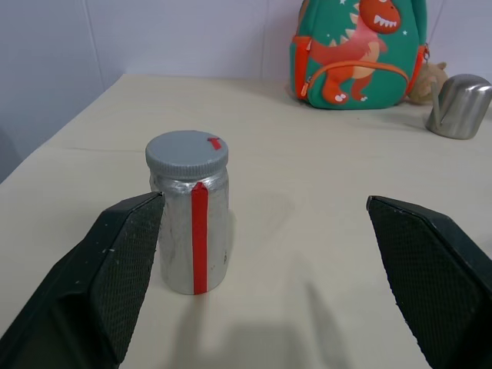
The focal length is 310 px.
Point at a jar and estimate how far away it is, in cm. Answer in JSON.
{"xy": [191, 224], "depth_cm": 18.7}
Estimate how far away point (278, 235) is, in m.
0.280
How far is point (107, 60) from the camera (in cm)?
77.4
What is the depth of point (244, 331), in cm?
20.1
